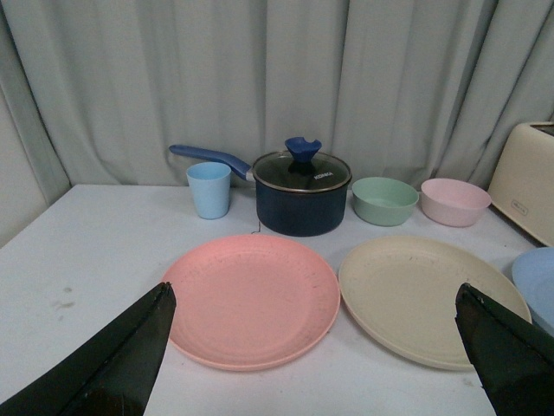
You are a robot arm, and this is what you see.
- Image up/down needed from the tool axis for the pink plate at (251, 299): down
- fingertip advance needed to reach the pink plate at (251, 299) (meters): 0.255
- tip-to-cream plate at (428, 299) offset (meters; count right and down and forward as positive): +0.190, +0.252, +0.254
